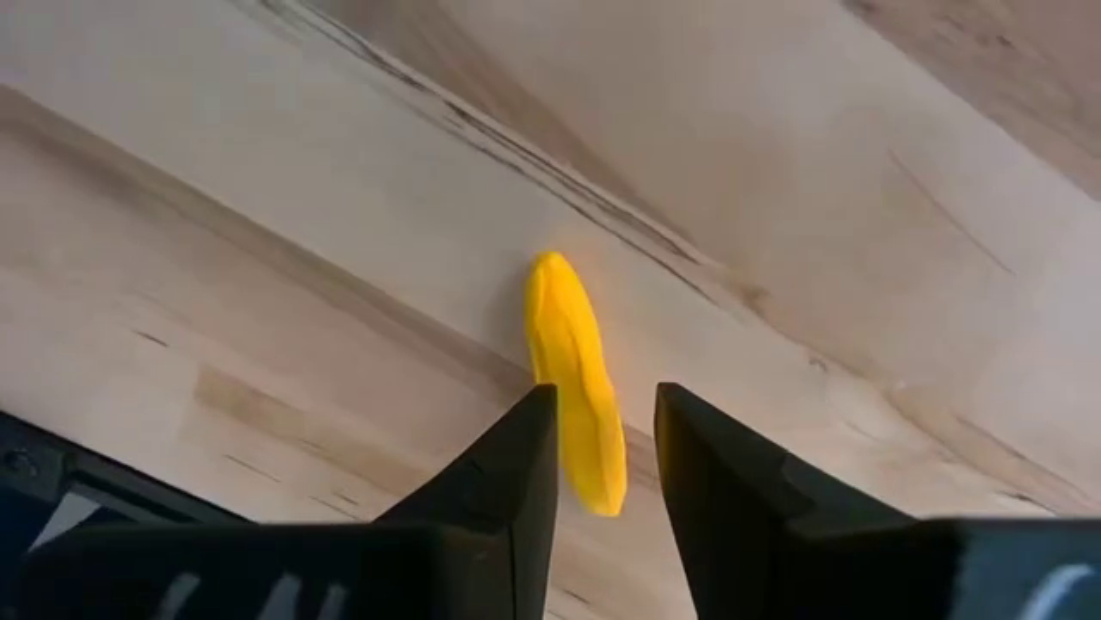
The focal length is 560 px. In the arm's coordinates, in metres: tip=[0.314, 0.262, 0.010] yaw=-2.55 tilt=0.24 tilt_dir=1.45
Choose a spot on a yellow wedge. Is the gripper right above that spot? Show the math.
Yellow wedge: pixel (573, 374)
Spot straight below the gripper: (622, 361)
Error right in the image ≈ -0.009 m
Error up in the image ≈ 0.000 m
Image right, in the arm's axes = (cos(yaw), sin(yaw)) = (cos(-2.55), sin(-2.55)) = (-0.830, -0.558)
Image up, in the arm's axes = (-sin(yaw), cos(yaw)) = (0.558, -0.830)
Move = error right * image right + error up * image up = -0.009 * (-0.830, -0.558) + 0.000 * (0.558, -0.830) = (0.007, 0.005) m
Goal = tip + move = (0.314, 0.262) + (0.007, 0.005) = (0.321, 0.267) m
Length of the move = sqrt(0.007^2 + 0.005^2) = 0.009 m
Lined up (within 0.02 m)? 0.009 < 0.02, so yes
